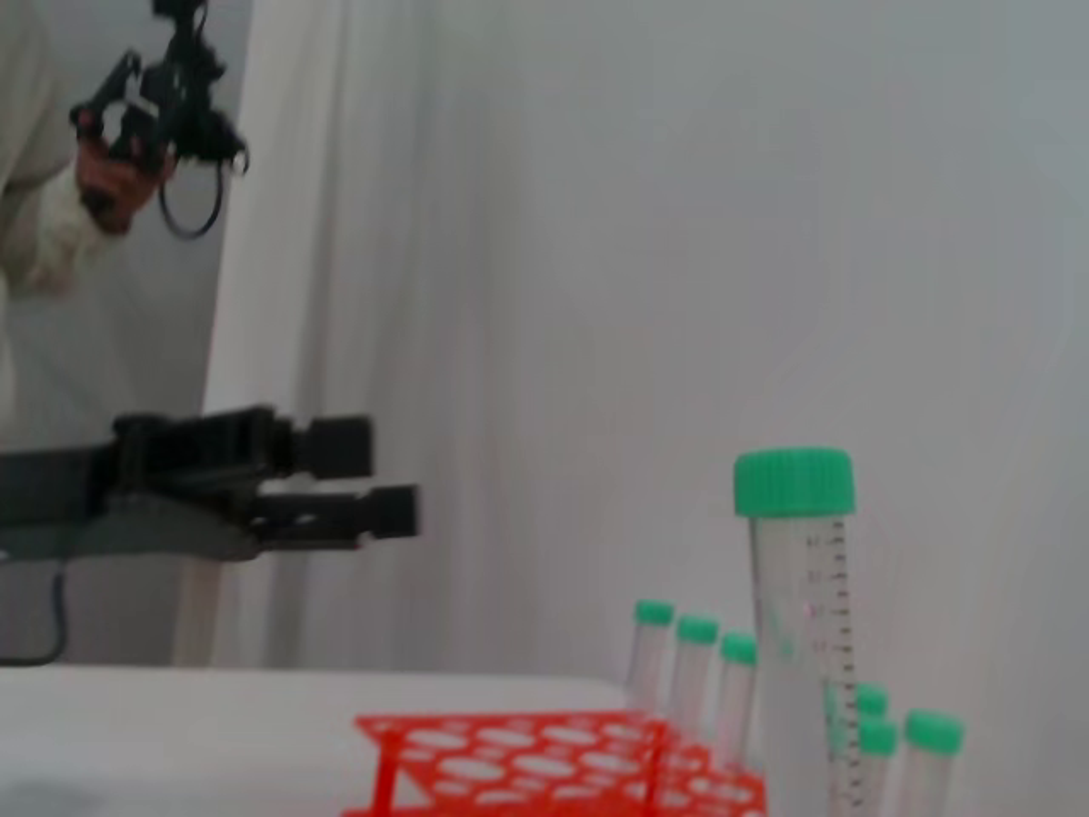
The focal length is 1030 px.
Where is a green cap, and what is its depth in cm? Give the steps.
Pixel: (936, 732)
Edge pixels: (931, 753), (937, 712)
Size in pixels = √((937 - 931)² + (753 - 712)²) = 41 px
Real size ≈ 1.7 cm
Distance = focal length × real size / size in pixels = 1030 × 1.7 / 41 = 42.7 cm
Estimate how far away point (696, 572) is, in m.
0.773
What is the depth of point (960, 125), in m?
0.615
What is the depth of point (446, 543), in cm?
111.8
